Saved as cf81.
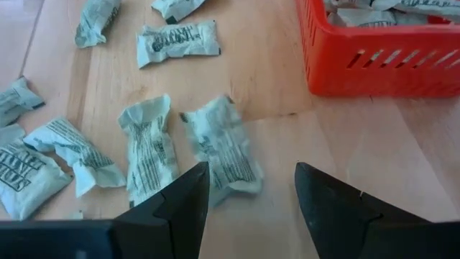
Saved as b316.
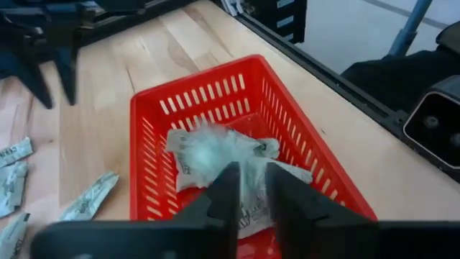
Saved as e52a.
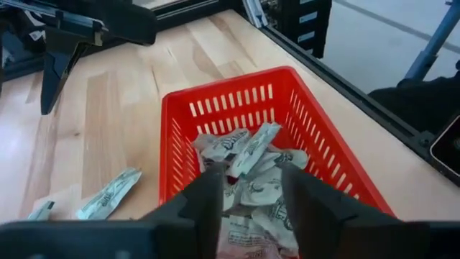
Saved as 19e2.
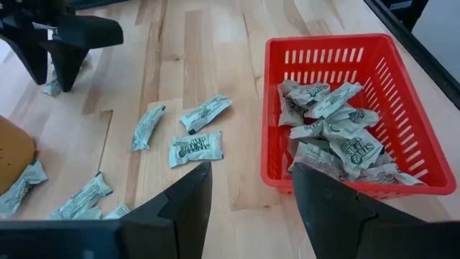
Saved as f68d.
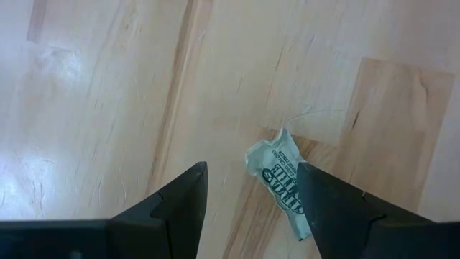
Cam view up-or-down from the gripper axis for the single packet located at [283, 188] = down
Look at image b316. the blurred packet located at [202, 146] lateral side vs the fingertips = left
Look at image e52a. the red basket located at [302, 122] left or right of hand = right
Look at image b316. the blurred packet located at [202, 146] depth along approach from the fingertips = 2.9 inches
